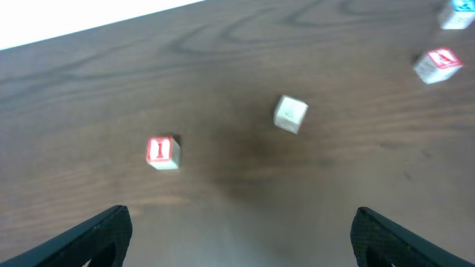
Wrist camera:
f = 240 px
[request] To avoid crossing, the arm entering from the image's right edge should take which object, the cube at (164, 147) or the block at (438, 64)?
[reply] the block
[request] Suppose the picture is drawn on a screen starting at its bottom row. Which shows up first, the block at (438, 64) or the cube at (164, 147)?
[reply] the cube
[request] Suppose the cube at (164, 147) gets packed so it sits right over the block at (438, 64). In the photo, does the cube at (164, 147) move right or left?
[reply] right
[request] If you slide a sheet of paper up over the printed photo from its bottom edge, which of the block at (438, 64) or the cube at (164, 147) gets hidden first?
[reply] the cube
